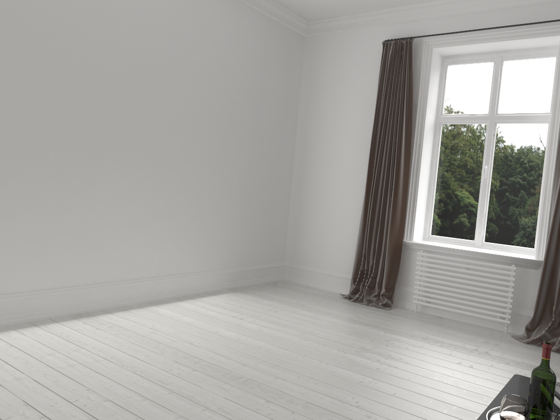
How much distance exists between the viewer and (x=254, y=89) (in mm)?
5070

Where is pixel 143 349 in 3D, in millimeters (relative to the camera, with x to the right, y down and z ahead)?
(-861, 878, 3048)

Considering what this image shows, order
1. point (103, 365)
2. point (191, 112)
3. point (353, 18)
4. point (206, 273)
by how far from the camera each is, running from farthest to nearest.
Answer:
point (353, 18)
point (206, 273)
point (191, 112)
point (103, 365)

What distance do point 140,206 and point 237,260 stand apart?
139cm

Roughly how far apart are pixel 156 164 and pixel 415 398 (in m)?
2.74

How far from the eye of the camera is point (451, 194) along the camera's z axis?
5.00 metres

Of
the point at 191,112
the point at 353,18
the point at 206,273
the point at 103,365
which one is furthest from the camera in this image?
the point at 353,18

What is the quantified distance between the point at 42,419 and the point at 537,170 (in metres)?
4.40

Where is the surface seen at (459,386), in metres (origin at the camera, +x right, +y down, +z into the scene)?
(1.08, 1.06, 2.91)

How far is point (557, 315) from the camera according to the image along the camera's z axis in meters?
3.97

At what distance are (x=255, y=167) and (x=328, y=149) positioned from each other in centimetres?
89

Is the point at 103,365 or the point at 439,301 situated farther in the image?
the point at 439,301

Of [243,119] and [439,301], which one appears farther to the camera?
[243,119]

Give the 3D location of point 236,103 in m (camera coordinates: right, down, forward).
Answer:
(-0.44, -1.07, 4.87)

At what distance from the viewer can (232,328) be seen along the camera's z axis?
367cm

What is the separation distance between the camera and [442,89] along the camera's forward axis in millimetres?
5046

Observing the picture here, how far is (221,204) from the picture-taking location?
4843 mm

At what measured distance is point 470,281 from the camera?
4423mm

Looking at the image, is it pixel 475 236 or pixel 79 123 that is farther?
pixel 475 236

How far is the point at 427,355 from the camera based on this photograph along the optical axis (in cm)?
346

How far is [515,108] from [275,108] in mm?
2431

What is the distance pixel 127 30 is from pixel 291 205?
108 inches

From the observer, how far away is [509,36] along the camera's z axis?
439cm
